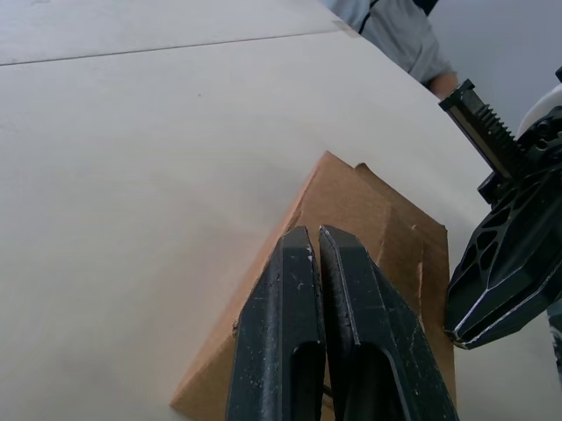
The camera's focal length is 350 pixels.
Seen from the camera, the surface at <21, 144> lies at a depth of 6.2 inches.
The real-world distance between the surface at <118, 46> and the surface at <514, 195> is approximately 10.0 inches.
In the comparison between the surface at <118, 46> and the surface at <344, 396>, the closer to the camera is the surface at <344, 396>.
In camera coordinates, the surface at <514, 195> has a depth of 5.1 inches.
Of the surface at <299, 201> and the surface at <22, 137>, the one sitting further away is the surface at <22, 137>.
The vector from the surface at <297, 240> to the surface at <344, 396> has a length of 1.3 inches.
